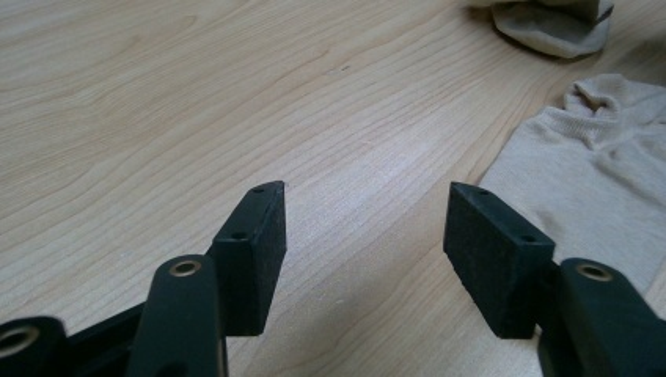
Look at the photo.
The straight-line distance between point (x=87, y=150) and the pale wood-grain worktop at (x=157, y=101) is 5 cm.
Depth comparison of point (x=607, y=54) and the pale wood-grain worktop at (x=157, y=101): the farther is point (x=607, y=54).
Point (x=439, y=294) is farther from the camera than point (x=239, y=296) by 7 cm.
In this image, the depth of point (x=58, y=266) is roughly 14 cm.
